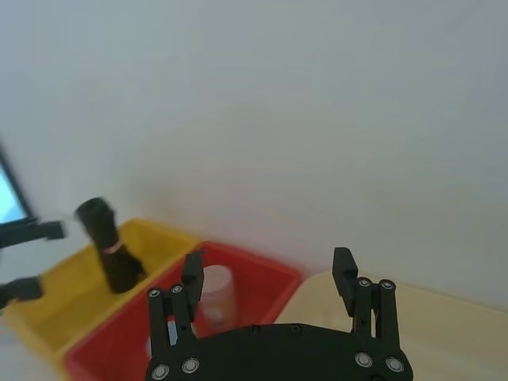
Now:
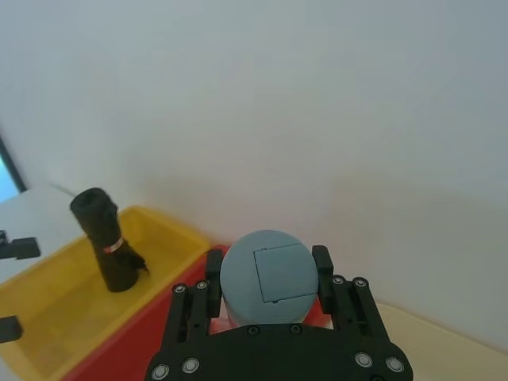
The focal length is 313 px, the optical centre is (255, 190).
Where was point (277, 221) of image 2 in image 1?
[250, 210]
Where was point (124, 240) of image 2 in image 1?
[123, 244]
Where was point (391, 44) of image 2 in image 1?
[304, 49]
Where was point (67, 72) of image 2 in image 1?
[73, 109]
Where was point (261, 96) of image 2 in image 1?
[222, 104]
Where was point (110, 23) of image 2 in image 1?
[105, 64]
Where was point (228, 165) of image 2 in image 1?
[206, 167]
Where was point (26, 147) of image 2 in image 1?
[40, 182]
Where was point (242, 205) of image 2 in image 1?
[221, 202]
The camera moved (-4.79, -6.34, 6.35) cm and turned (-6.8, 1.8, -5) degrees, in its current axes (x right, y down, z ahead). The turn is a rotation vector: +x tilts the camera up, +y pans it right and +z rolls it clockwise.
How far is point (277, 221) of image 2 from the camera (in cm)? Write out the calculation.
Match in image 1: (250, 210)
Lens distortion: small
Corrected for the turn = (250, 210) rotated by (6.8, -1.8, 5) degrees = (240, 172)
Shift in y = 172 - 221 = -49 px
Pixels from centre = 172 - 190 = -18 px
Depth = (focal length · move down - pixels from centre · move ahead) / shift = (313 · (-6.34) - (-18) · 6.35) / (-49) = (-1984.42 - (-114.3)) / (-49) = -1870.12 / (-49) = 38.2 cm
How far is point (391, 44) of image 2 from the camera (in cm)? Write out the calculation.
Match in image 1: (304, 49)
Lens distortion: small
Corrected for the turn = (304, 49) rotated by (6.8, -1.8, 5) degrees = (311, 7)
Shift in x = 311 - 391 = -80 px
Pixels from centre = 311 - 255 = 56 px
Depth = (focal length · move right - pixels from centre · move ahead) / shift = (313 · (-4.79) - 56 · 6.35) / (-80) = (-1499.27 - 355.6) / (-80) = -1854.87 / (-80) = 23.2 cm
